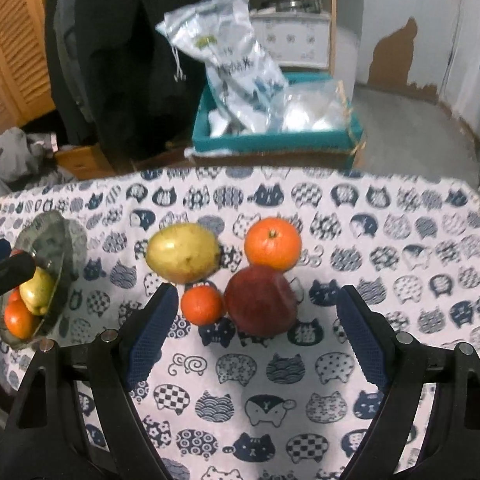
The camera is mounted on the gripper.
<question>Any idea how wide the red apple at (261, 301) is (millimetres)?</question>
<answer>63</answer>
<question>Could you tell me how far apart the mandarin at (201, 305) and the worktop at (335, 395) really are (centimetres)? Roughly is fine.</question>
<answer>17</answer>
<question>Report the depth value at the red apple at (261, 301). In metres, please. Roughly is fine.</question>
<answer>0.20</answer>
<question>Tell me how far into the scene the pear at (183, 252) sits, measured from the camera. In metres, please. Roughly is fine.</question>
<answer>0.23</answer>
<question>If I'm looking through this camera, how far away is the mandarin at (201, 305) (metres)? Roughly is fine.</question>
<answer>0.22</answer>
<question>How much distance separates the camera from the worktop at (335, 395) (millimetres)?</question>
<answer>190</answer>
